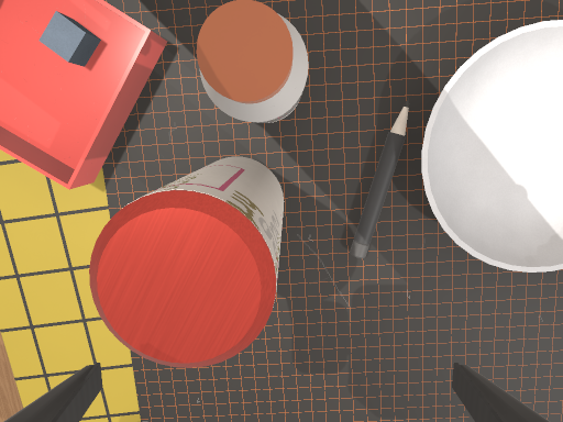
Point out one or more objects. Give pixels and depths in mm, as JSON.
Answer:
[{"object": "can", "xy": [192, 265], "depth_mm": 112}, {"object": "pen", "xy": [379, 185], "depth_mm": 232}, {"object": "tray", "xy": [67, 93], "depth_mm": 232}, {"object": "bowl", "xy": [501, 152], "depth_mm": 232}, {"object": "bottle", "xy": [252, 62], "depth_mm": 130}, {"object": "cube", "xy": [69, 40], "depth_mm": 210}]

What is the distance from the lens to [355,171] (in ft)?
0.788

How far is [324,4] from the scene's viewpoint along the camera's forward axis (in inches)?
8.77

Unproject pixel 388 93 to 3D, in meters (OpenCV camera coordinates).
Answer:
(0.059, -0.065, 0.231)

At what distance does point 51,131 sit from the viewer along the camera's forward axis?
0.236 meters

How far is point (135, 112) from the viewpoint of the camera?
0.236 meters

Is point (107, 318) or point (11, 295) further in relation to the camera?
point (11, 295)

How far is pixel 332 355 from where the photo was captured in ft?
0.865

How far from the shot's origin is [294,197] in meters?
0.244

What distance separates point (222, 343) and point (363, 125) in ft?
0.520

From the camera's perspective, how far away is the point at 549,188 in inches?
9.27

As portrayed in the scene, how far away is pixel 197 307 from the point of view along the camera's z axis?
11.5 centimetres

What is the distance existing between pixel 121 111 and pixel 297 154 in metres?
0.098

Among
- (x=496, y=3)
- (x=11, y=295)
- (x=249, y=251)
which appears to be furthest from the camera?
(x=11, y=295)

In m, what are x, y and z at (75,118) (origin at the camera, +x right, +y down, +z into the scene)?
(-0.116, -0.052, 0.235)

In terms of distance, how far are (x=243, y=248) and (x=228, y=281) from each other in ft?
0.034

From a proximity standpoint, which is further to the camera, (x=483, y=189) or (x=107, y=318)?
(x=483, y=189)
